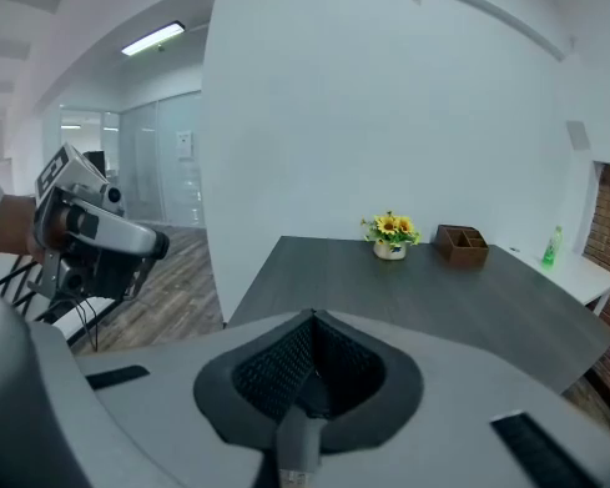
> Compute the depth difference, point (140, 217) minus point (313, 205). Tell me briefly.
2094 mm more distance.
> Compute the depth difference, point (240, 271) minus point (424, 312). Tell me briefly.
558 mm more distance.
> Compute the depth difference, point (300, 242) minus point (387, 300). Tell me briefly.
324 mm more distance.
